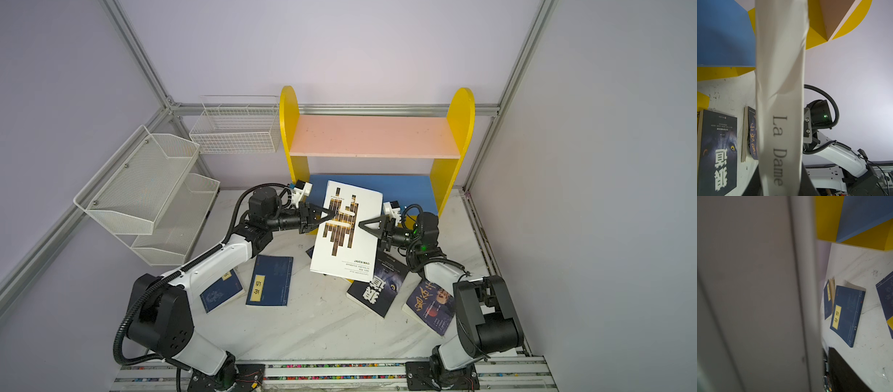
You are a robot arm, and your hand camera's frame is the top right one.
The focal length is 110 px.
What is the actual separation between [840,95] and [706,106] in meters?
0.652

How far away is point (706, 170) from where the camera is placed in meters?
0.247

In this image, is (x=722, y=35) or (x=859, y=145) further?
(x=859, y=145)

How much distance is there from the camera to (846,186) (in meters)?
0.402

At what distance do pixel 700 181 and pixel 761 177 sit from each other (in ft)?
0.957

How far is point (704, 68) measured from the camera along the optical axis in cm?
31.5

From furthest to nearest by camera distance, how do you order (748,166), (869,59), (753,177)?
(869,59), (748,166), (753,177)

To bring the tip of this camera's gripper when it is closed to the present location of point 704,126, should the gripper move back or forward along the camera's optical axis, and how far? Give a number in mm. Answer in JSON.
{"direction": "forward", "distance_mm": 171}

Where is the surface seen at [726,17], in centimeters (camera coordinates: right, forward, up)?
(-18.1, 26.8, 19.8)

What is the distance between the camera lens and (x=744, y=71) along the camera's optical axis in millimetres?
464

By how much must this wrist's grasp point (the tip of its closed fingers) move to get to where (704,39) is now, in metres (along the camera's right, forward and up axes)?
(-0.162, 0.097, 0.155)

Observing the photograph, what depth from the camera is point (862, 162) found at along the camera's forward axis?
0.380 metres

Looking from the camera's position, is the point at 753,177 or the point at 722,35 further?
the point at 722,35

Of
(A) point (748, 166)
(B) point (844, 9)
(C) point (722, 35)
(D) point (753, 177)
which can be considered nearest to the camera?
(D) point (753, 177)

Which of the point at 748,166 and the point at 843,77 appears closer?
the point at 748,166

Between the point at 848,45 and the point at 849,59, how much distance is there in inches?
2.58

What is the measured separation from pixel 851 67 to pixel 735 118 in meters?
0.620

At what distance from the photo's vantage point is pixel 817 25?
1.275 ft

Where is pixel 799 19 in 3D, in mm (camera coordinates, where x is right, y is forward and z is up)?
(2, 51, 34)

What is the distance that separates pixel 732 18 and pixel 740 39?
0.172 feet

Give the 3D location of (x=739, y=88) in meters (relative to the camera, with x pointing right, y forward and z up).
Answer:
(-0.255, 0.477, 0.042)

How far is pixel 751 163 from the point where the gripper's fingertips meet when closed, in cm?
44.2

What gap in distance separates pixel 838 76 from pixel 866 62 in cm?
14.3

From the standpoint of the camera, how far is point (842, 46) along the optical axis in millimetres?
617

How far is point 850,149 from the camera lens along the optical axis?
15.65 inches

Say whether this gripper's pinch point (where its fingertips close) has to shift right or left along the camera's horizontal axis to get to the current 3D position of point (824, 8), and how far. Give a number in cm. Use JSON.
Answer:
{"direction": "right", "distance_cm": 9.6}

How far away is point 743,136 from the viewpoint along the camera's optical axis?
1.408ft
